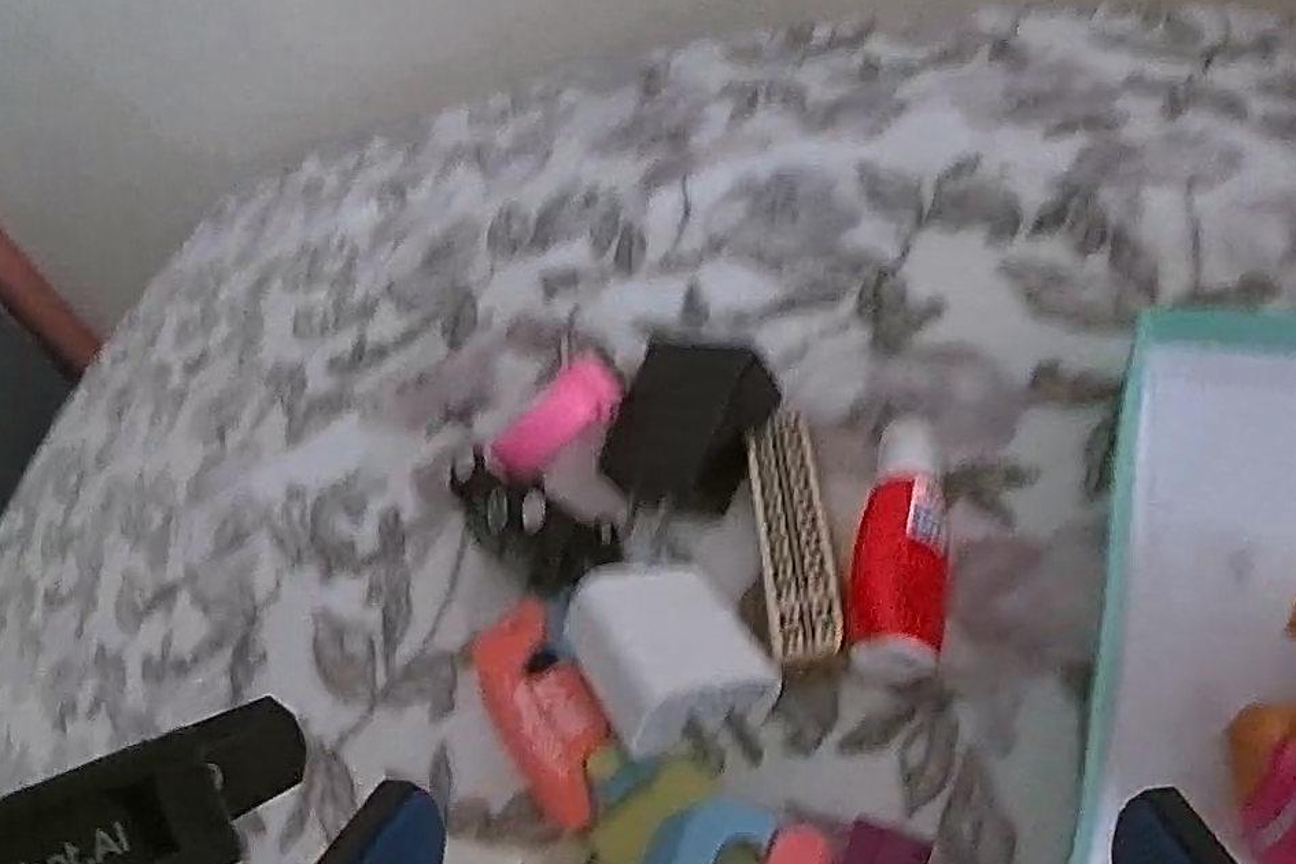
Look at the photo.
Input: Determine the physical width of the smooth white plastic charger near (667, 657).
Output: approx. 42 millimeters
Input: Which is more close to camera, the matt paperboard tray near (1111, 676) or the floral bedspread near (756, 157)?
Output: the matt paperboard tray
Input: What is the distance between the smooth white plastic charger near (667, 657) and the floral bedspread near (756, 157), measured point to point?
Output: approx. 261 millimeters
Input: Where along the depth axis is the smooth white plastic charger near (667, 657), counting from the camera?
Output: approx. 200 millimeters
